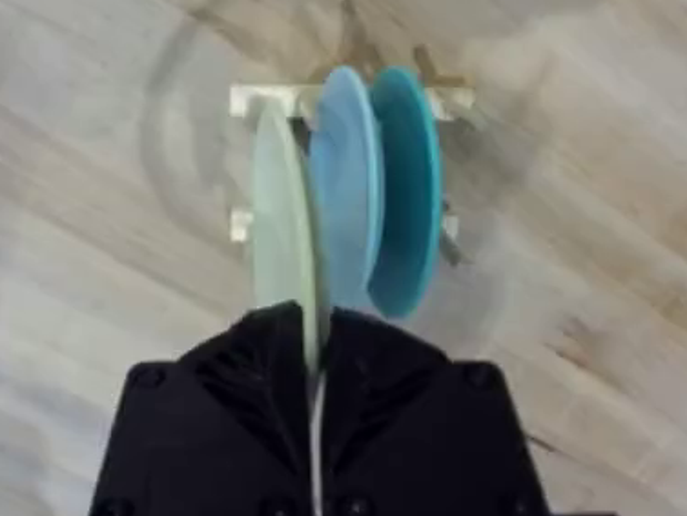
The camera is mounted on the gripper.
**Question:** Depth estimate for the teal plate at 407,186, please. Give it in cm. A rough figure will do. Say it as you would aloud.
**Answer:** twenty-eight centimetres

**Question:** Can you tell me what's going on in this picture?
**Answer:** A black gripper is at the edge of a pale green plate, which stands upright beside a light blue one and a teal one in a rack on a wooden surface.

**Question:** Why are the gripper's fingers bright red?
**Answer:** The gripper's fingers aren't red; they are black.

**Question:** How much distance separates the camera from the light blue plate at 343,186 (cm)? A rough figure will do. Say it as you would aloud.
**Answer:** thirty centimetres

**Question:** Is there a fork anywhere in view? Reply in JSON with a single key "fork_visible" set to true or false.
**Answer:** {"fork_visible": false}

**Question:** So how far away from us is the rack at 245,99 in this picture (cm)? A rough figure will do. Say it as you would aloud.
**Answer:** thirty-four centimetres

